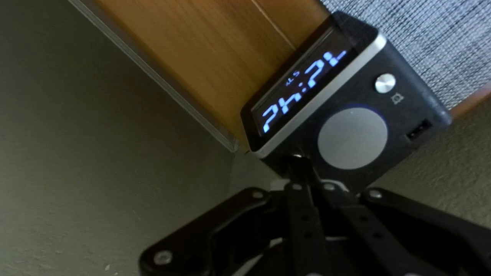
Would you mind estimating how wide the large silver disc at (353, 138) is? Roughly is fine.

0.04 m

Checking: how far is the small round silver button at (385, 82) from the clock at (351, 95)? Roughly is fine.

0.02 m

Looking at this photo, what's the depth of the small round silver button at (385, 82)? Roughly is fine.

0.15 m

